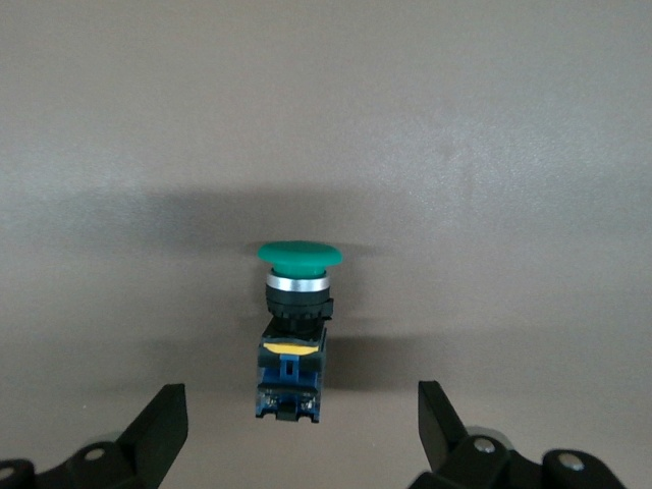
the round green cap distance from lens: 6.6 inches
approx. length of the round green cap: 1.4 inches
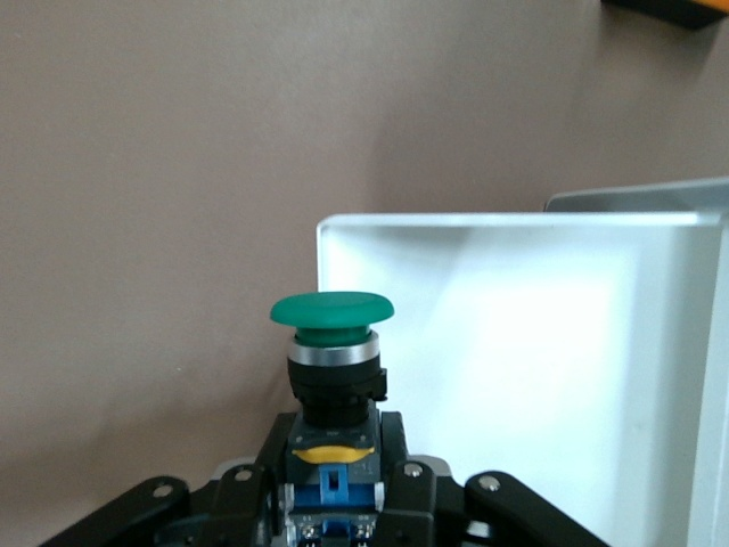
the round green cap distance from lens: 4.8 inches
